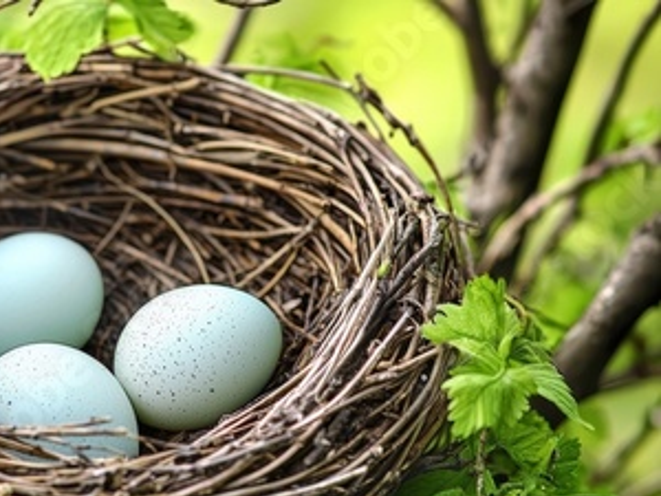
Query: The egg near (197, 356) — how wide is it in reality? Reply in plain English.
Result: Best guess: 21 mm.
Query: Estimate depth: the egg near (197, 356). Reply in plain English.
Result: I'd estimate 356 mm.
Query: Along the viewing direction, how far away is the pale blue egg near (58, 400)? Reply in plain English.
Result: About 345 mm.
